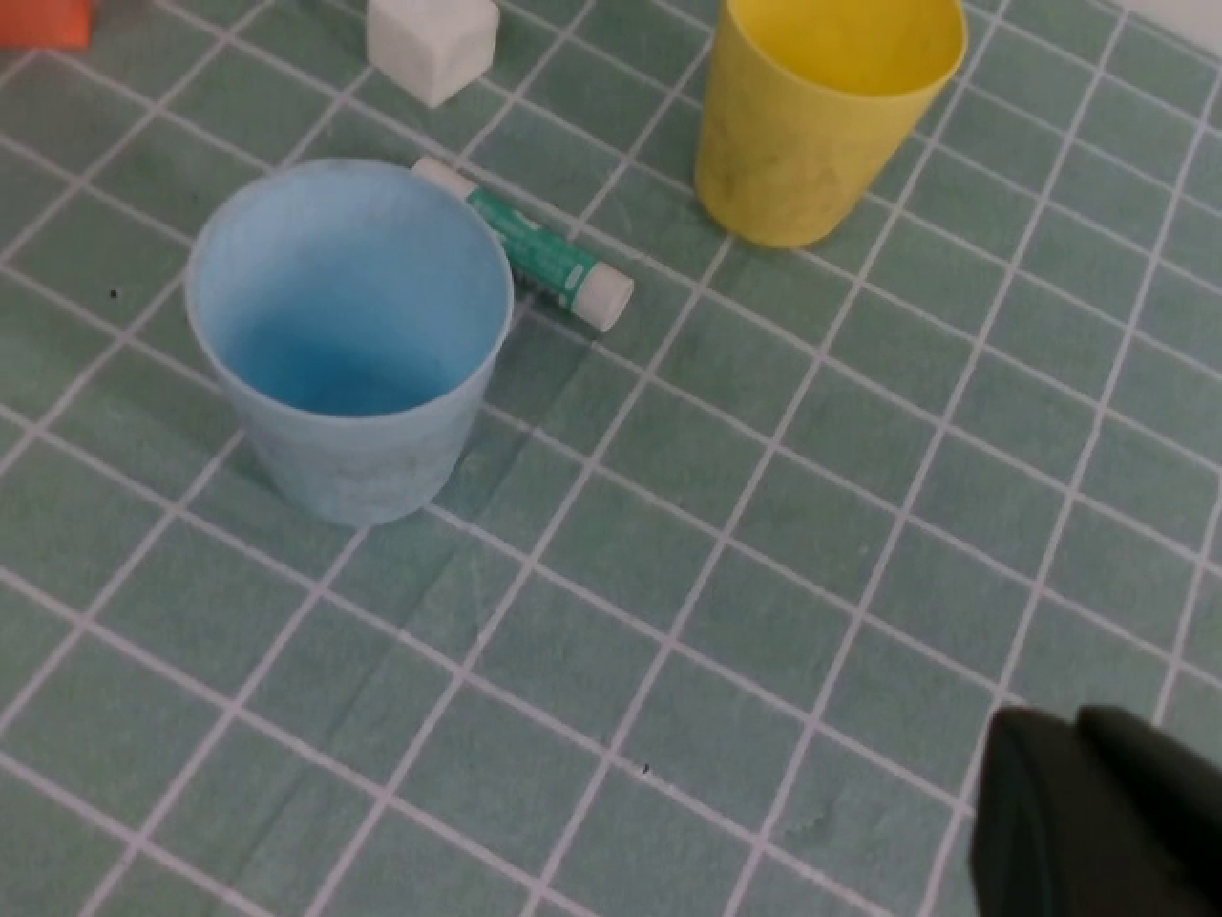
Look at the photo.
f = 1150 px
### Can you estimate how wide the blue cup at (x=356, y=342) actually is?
78 mm

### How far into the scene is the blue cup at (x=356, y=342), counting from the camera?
357 mm

